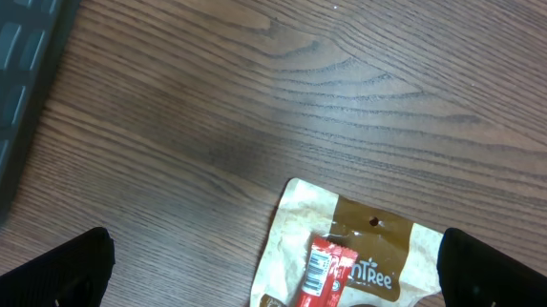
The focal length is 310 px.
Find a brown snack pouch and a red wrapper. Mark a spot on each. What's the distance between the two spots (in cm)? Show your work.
Brown snack pouch: pixel (396, 245), depth ≈ 25.6 cm
Red wrapper: pixel (332, 258), depth ≈ 23.0 cm
Offset across the image ≈ 5.8 cm
Depth offset = 25.6 - 23.0 = 2.6 cm
Total distance = √(offset across the image² + depth offset²) = √(5.8² + 2.6²) = 6.4 cm
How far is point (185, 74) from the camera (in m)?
0.239
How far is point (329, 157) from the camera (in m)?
0.252
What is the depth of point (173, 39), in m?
0.235
